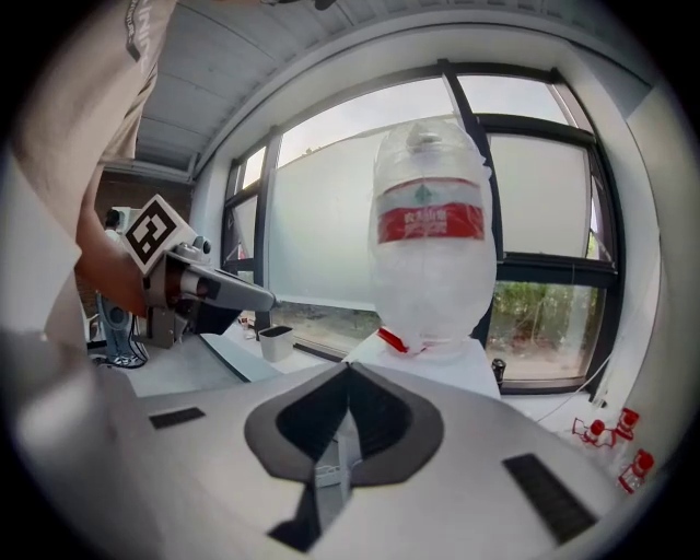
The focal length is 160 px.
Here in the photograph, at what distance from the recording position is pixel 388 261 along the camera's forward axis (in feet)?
0.93

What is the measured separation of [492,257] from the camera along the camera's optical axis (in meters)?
0.23

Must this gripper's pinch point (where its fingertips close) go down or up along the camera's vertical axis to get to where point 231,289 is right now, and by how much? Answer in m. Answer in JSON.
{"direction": "up", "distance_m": 0.043}

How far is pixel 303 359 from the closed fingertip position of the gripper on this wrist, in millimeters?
1144

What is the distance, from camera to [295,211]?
1.25m

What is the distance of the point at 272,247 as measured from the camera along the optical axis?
4.614 feet

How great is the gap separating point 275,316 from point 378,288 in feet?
4.95

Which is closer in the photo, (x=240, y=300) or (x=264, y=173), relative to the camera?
(x=240, y=300)

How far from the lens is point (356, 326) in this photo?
1.15 metres

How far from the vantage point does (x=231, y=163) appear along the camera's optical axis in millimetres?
1691

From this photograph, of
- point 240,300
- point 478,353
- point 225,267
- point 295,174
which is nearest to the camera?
point 240,300

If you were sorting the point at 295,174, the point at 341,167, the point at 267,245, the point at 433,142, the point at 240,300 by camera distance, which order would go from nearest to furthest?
the point at 240,300
the point at 433,142
the point at 341,167
the point at 295,174
the point at 267,245

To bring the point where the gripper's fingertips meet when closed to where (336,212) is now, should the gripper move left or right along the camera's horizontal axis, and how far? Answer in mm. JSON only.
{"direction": "left", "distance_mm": 100}

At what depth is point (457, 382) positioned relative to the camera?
8.58 inches

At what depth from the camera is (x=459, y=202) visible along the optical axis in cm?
21.2

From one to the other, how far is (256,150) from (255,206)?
0.79 metres

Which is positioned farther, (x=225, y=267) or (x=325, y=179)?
(x=225, y=267)

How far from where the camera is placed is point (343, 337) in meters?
1.20

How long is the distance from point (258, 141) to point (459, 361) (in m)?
2.59

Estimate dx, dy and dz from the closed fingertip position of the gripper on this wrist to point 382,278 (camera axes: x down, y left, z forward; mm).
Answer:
(-57, -64, 197)

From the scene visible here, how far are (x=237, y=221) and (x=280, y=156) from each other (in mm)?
951

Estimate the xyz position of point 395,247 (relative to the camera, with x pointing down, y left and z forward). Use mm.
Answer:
(-55, -73, 270)

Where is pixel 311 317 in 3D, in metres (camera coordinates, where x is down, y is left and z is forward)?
(0.311, 0.340, 1.336)

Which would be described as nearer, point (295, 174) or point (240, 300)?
point (240, 300)

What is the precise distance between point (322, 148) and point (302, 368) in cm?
163.9

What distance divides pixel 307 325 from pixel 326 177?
3.916ft

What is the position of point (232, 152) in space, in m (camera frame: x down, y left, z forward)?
(-1.690, 1.575, 1.560)
